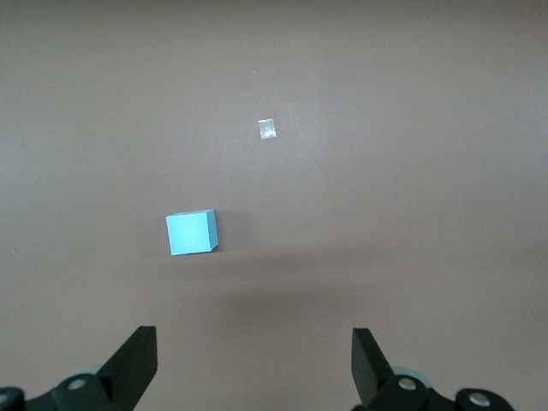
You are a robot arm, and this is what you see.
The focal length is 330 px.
The spot at 460,93 is at a depth of 53 centimeters.
The depth at the spot at 491,282 is 56 centimeters.
Measured from the camera, the spot at 478,20 is 52 centimeters away.
Looking through the camera, the spot at 1,204 is about 55 centimeters away.
The depth at the spot at 421,205 is 55 centimeters.
The depth of the spot at 205,287 is 57 centimeters.
